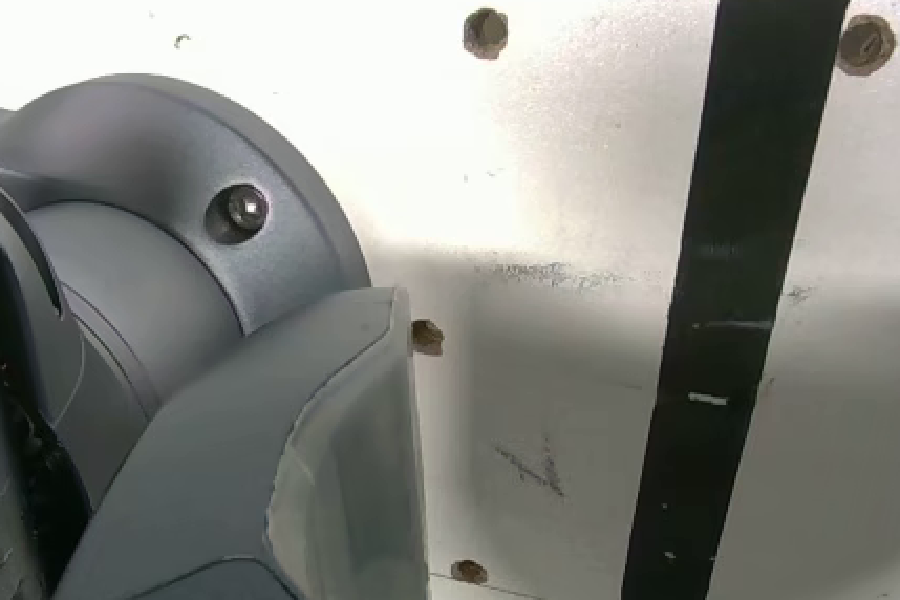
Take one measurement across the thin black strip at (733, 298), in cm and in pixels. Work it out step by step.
Actual span ~ 1.9 cm
Endpoints: (676, 285), (774, 308)
Span in the image = sqrt((774 - 676)**2 + (308 - 285)**2) = 101 px
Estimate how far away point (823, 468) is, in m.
0.173
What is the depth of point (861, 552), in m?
0.180
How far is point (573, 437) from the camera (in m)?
0.189
